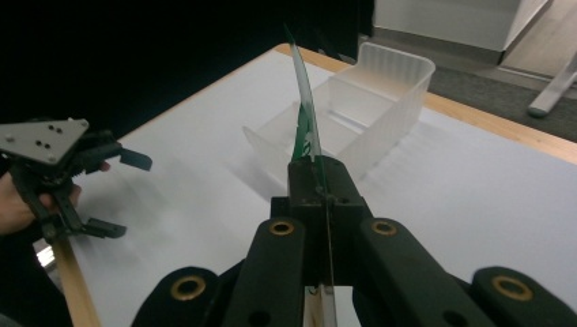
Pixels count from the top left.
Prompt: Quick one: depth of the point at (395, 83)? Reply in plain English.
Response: From the viewpoint of this photo, the point at (395, 83) is 430 millimetres away.

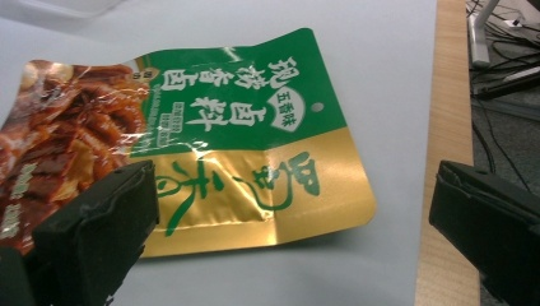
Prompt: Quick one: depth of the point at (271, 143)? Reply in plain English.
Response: From the viewpoint of this photo, the point at (271, 143) is 177 millimetres away.

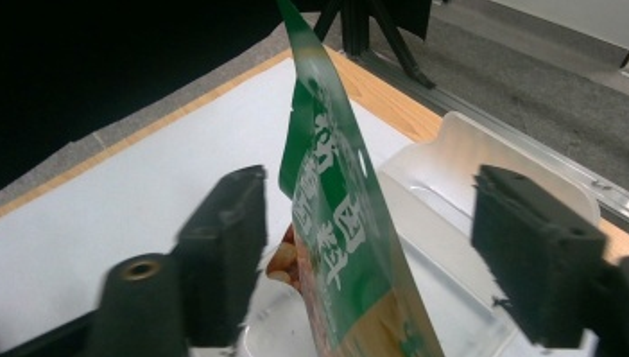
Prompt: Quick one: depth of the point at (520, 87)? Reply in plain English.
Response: From the viewpoint of this photo, the point at (520, 87) is 1322 millimetres away.

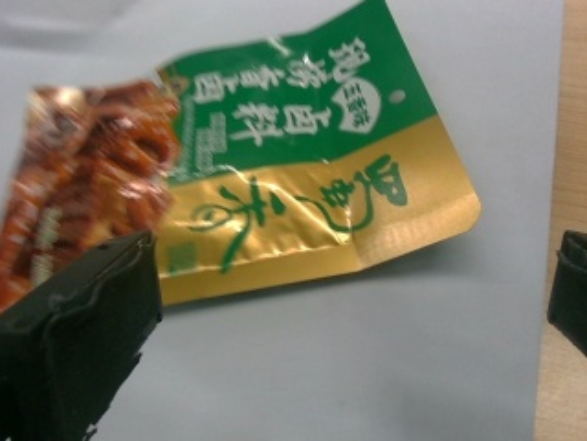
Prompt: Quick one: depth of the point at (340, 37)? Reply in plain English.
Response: From the viewpoint of this photo, the point at (340, 37) is 235 millimetres away.

